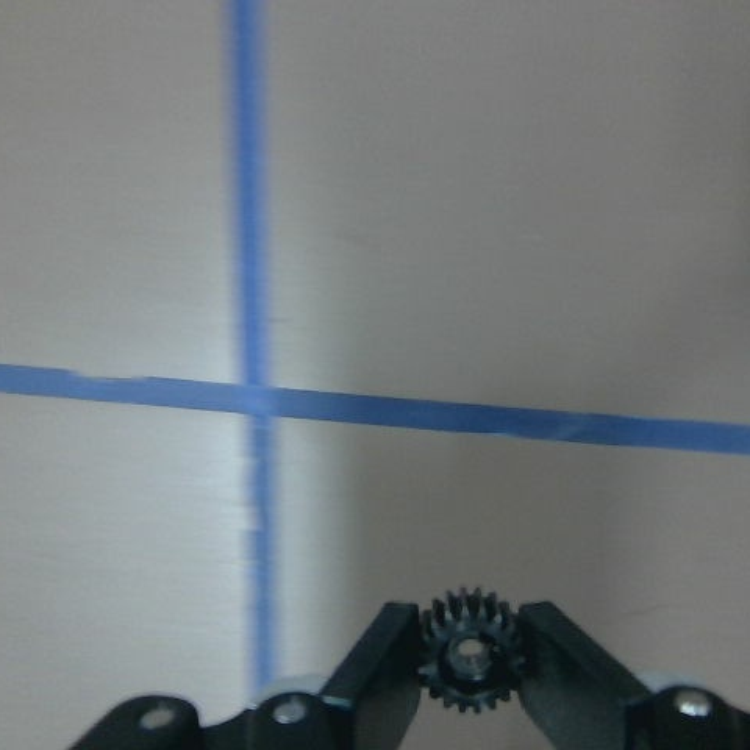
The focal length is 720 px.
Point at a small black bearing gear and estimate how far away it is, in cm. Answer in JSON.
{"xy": [474, 663], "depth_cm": 13.0}
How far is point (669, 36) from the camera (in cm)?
21.3
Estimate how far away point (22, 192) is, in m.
0.241
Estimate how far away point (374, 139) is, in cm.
22.7
